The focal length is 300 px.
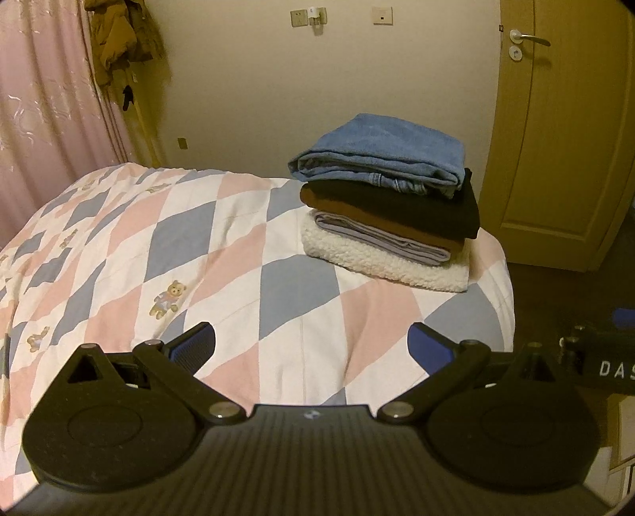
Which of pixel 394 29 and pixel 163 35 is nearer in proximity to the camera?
pixel 394 29

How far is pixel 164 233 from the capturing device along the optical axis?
1.748 ft

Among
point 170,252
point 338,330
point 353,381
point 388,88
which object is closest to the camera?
point 353,381

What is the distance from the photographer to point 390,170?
14.05 inches

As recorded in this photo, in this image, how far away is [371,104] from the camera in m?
1.255

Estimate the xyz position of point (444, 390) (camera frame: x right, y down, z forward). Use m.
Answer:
(0.035, 0.037, 0.067)

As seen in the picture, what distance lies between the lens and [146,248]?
508mm

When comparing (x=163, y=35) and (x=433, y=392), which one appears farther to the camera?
(x=163, y=35)

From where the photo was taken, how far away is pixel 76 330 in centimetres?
40.0

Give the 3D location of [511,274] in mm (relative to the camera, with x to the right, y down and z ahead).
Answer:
(905, 95, 1126)

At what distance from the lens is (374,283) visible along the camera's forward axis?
1.488 ft

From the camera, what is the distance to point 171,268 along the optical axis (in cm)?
49.6

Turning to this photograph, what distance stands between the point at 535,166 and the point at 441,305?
3.102 feet

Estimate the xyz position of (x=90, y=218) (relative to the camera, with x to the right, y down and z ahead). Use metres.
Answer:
(-0.663, -0.103, 0.703)

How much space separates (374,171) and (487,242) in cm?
28.3

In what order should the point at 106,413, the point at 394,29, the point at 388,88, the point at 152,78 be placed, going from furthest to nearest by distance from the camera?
the point at 152,78
the point at 388,88
the point at 394,29
the point at 106,413

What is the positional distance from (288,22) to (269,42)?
0.480 feet

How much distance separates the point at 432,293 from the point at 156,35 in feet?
6.386

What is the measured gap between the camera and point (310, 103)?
136.5cm

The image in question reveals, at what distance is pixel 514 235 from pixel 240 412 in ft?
4.517

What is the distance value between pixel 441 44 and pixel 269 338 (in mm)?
1281

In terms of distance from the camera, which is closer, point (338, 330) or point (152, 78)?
point (338, 330)

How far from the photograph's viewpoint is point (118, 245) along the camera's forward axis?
511 mm
